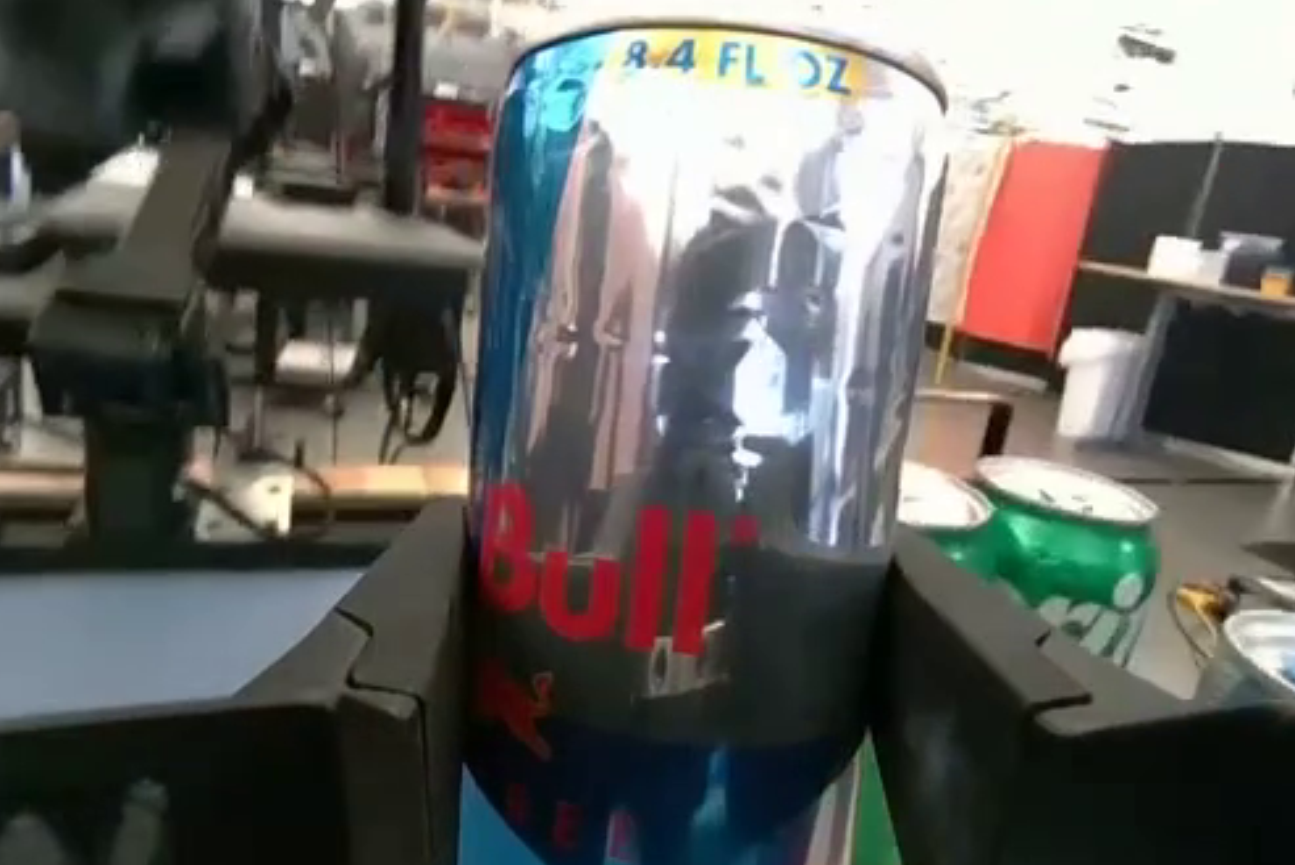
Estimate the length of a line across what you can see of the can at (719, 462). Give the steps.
Actual span ~ 4.3 cm
Endpoints: (474, 443), (896, 477)
Apparent span = sqrt((896 - 474)**2 + (477 - 443)**2) = 423 px
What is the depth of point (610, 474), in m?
0.08
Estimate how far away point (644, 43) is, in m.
0.08
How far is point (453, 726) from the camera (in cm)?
6.8
